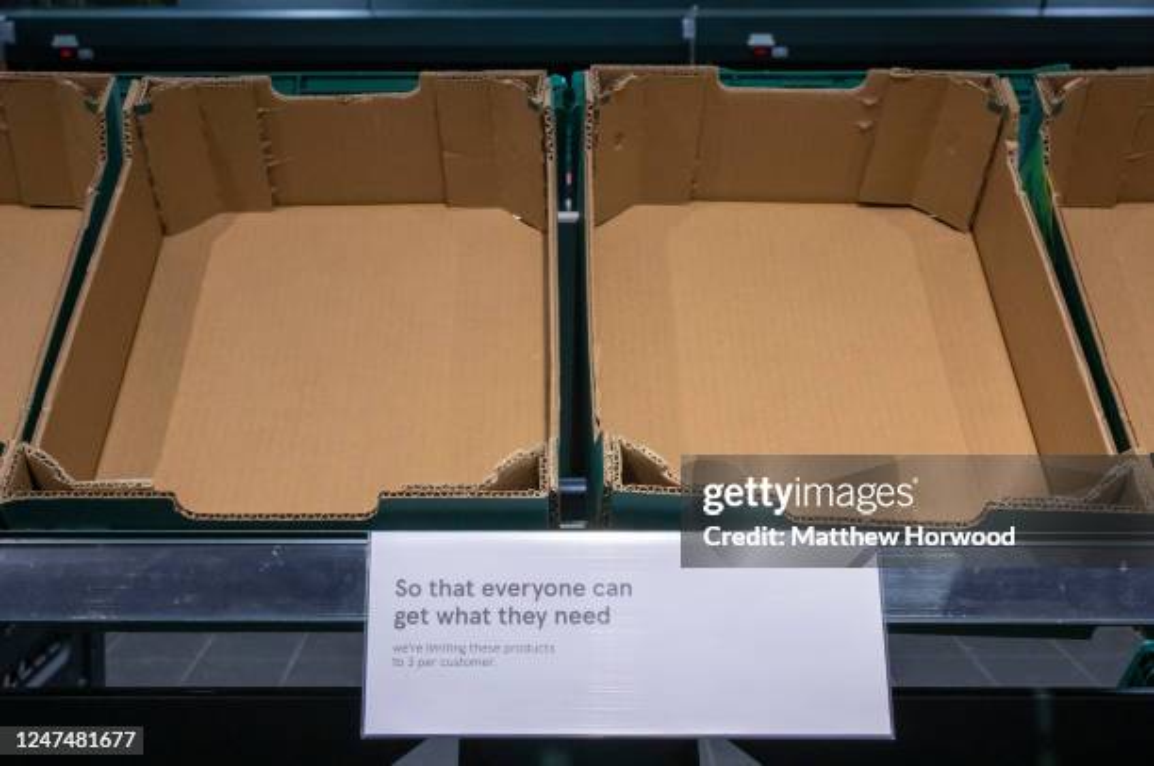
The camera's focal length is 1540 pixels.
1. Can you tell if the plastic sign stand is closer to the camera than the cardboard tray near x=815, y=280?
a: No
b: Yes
b: Yes
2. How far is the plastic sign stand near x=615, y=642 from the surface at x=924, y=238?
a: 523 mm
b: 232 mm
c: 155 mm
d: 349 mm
a: 523 mm
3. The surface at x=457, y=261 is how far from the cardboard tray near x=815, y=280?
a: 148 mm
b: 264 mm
b: 264 mm
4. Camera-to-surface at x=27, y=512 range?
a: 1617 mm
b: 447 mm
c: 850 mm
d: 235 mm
c: 850 mm
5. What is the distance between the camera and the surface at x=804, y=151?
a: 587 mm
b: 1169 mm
b: 1169 mm
